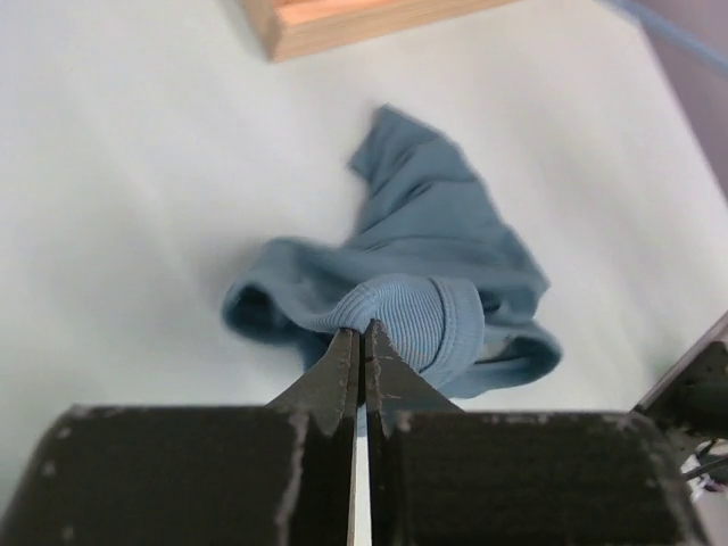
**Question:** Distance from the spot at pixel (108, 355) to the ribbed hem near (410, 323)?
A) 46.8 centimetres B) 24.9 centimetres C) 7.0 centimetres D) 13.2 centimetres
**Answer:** B

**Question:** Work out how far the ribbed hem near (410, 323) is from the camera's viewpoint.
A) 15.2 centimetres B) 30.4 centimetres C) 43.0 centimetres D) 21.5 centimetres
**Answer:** A

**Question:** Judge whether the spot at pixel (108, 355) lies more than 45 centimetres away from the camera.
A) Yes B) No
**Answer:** B

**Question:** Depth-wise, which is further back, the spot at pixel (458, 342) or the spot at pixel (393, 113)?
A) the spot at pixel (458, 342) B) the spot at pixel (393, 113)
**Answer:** B

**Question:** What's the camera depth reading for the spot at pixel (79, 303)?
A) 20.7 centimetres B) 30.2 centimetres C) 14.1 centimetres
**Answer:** B

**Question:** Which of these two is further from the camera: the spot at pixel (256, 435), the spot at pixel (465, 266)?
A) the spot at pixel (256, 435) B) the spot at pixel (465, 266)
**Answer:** B

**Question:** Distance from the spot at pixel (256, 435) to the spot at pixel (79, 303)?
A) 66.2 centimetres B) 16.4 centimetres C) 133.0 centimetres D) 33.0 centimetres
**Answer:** D

